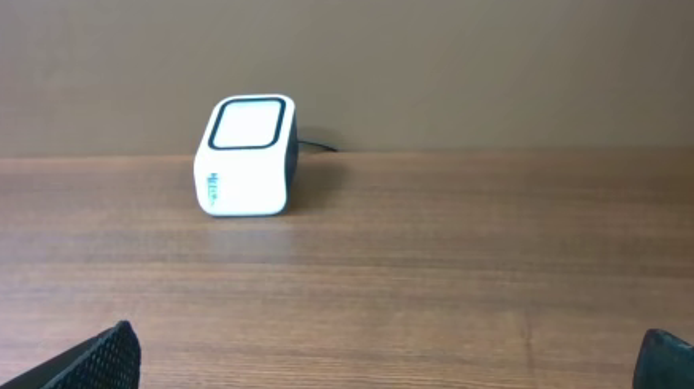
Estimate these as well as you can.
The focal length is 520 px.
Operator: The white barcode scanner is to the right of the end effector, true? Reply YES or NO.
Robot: NO
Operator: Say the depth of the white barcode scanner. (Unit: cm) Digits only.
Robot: 49.2
